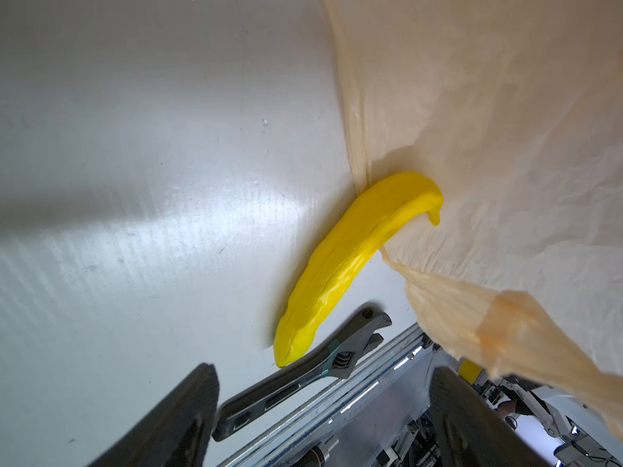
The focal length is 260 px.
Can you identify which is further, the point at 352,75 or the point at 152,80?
the point at 352,75

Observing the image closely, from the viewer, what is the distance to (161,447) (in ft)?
0.221

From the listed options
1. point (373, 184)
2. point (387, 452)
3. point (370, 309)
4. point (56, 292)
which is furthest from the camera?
point (387, 452)

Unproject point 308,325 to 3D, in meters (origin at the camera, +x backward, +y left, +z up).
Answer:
(-0.183, 0.001, -0.060)

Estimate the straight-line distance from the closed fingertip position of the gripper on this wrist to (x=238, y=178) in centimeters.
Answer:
9.4

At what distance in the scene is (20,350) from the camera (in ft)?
0.385

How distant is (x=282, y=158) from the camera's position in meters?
0.141

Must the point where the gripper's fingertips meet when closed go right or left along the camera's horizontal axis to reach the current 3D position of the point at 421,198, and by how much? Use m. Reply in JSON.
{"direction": "right", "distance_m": 0.071}

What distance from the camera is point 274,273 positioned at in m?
0.177

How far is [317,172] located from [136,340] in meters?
0.132

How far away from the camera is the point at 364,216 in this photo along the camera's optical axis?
0.569 feet

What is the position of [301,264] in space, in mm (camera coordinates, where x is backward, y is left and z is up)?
(-188, 7, -21)

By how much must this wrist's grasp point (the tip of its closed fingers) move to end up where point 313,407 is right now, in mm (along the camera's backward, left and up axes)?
(-219, 2, -146)

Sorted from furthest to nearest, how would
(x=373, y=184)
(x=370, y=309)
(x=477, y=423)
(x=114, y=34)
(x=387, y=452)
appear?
(x=387, y=452)
(x=370, y=309)
(x=373, y=184)
(x=114, y=34)
(x=477, y=423)

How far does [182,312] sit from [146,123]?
95 mm

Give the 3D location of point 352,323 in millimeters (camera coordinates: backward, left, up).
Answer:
(-264, -43, -85)

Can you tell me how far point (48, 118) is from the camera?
0.089 m

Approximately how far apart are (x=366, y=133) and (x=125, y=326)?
0.168 metres

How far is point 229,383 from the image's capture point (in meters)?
0.207

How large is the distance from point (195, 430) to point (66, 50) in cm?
11.8

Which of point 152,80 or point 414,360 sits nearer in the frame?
point 152,80

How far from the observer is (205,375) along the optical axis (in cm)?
8.9

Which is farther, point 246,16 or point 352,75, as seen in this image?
point 352,75

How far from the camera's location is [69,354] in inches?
5.09

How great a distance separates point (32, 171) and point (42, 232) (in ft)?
0.073

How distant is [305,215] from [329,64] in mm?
80

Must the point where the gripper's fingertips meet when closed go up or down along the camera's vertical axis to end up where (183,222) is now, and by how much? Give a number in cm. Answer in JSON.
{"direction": "up", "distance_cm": 5.5}
